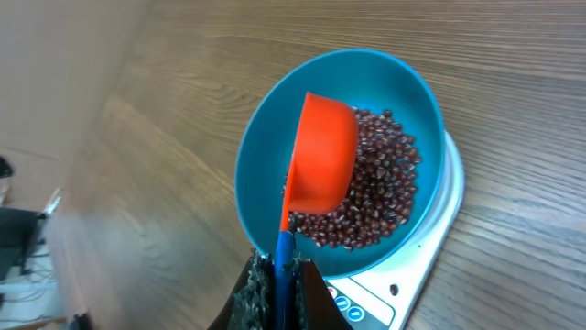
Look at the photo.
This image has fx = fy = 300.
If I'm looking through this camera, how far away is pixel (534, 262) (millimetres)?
206
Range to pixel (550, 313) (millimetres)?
194
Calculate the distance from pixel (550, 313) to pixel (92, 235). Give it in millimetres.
739
